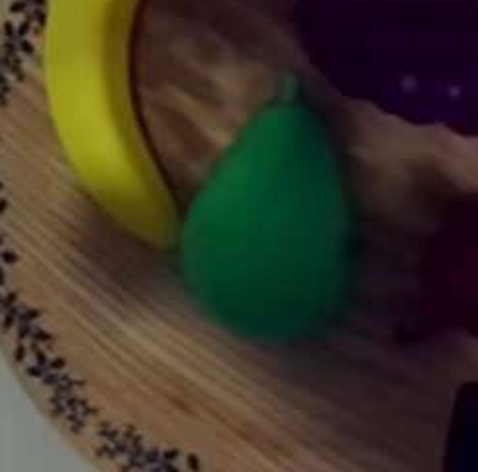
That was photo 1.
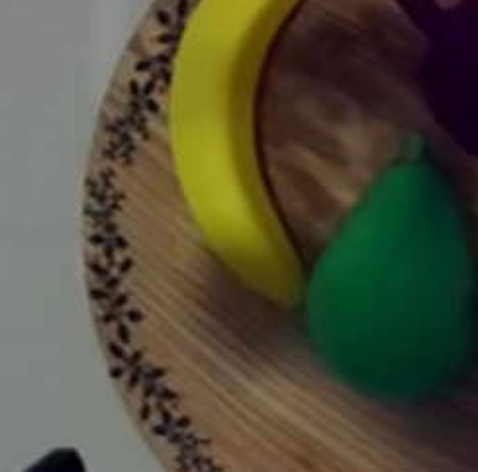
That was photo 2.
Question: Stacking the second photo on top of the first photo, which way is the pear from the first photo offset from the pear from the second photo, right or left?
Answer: Left.

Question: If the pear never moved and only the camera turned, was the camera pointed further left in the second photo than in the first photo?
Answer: Yes.

